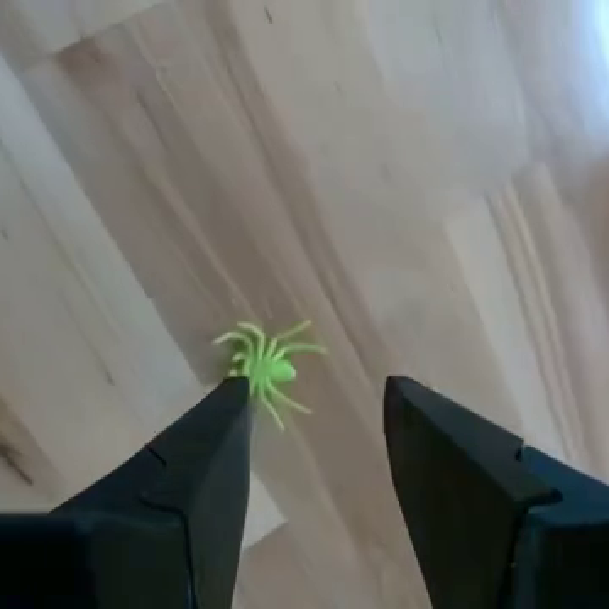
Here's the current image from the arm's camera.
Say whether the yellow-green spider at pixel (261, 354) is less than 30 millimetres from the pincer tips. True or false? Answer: false
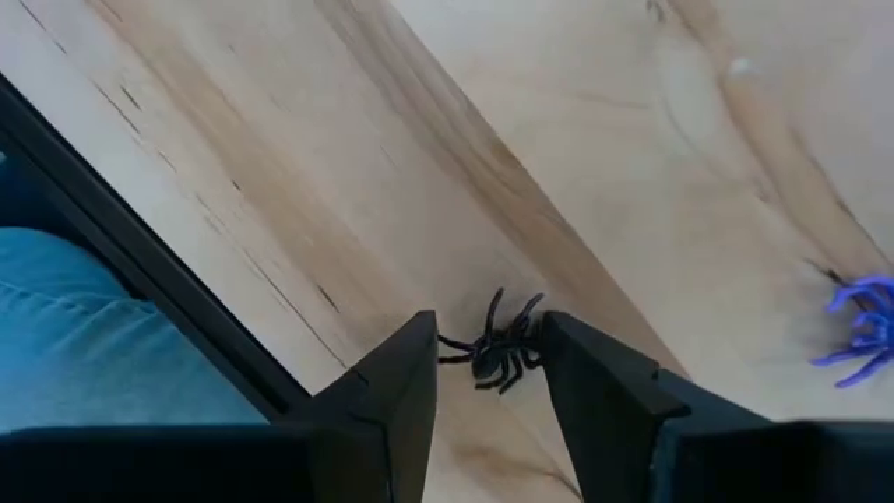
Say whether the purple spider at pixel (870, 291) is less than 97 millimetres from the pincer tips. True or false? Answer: true
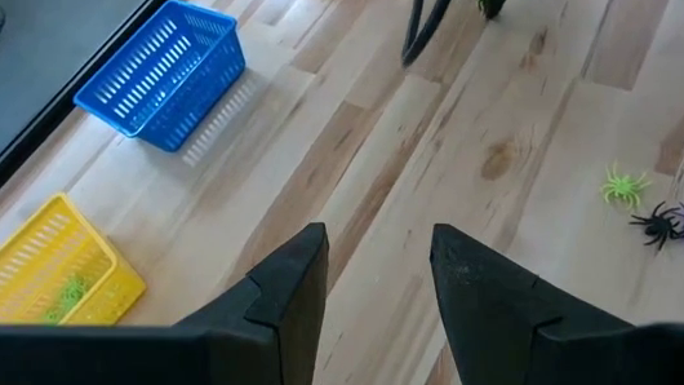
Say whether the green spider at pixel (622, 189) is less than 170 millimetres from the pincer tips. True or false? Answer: false
